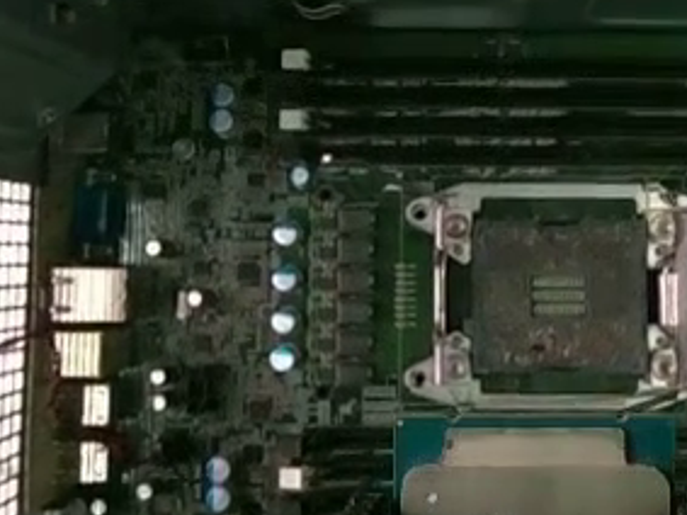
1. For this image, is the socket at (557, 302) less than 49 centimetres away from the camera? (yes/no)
Yes.
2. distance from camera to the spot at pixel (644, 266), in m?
Looks like 0.319 metres.
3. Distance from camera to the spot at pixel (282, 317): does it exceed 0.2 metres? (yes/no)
Yes.
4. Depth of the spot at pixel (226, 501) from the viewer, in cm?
Somewhere near 33.1 centimetres.
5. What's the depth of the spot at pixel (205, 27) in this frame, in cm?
Maybe 33.4 centimetres.
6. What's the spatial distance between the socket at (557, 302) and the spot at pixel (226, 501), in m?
~0.127 metres
